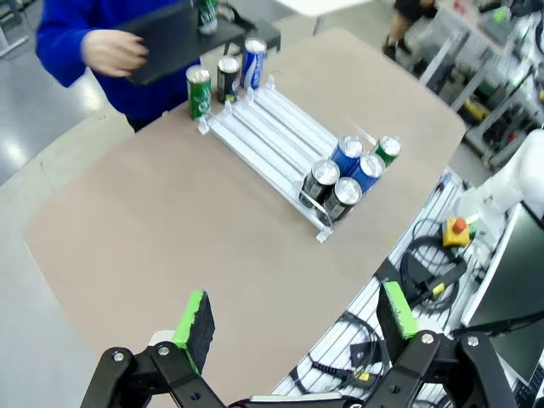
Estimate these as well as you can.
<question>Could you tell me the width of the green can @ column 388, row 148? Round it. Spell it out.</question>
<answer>Five centimetres</answer>
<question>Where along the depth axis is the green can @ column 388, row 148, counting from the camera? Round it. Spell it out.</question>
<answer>Fifty-seven centimetres</answer>
